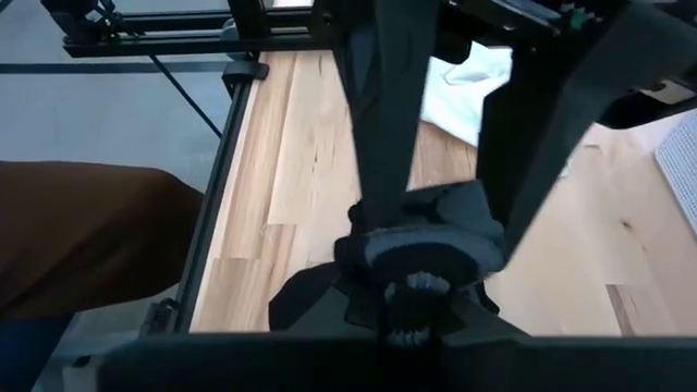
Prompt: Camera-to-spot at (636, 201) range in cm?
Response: 34 cm.

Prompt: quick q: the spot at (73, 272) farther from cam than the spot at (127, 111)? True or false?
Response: False.

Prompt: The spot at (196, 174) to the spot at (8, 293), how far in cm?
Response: 77 cm.

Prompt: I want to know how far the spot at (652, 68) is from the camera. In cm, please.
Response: 9 cm.

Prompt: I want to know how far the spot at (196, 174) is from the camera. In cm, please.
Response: 124 cm.

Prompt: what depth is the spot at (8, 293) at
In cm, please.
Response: 51 cm.

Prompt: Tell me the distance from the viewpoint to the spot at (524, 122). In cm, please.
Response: 11 cm.

